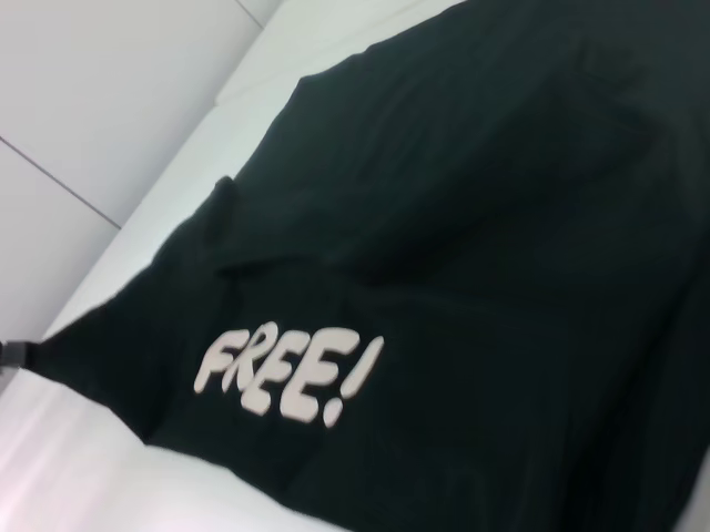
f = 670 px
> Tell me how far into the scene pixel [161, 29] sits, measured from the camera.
approx. 98.6 cm
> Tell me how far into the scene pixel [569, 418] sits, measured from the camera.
approx. 25.4 cm
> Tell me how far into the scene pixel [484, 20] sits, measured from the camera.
approx. 50.7 cm
